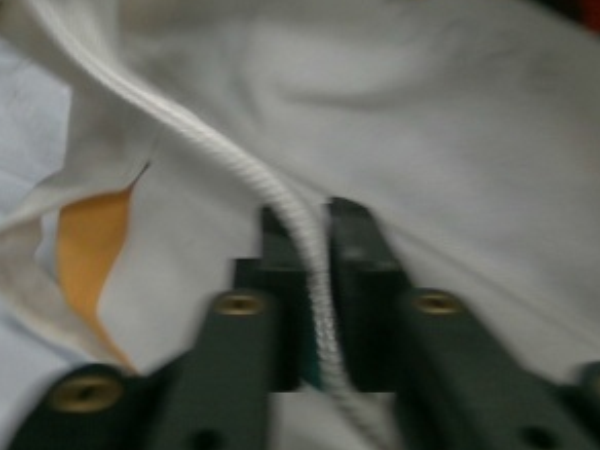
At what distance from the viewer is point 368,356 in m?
0.081

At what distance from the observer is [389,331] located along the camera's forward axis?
78 mm

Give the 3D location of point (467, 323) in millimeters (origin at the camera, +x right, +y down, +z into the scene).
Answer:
(25, 15, 67)

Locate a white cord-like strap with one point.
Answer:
[206,146]

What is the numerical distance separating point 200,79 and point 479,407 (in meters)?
0.148

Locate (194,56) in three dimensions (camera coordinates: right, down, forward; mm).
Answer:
(-40, -63, 166)

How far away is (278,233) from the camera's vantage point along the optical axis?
0.093 metres

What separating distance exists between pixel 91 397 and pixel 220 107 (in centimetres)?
12.6

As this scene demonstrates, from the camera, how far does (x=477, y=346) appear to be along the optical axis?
62 mm

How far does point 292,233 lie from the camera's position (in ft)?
0.304

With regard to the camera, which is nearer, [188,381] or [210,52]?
[188,381]

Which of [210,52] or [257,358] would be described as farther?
[210,52]

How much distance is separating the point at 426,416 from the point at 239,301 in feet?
0.107

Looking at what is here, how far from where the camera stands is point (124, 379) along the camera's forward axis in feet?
0.188

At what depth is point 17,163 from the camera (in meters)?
0.287

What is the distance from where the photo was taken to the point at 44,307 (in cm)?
19.0

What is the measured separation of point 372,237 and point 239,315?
0.108ft
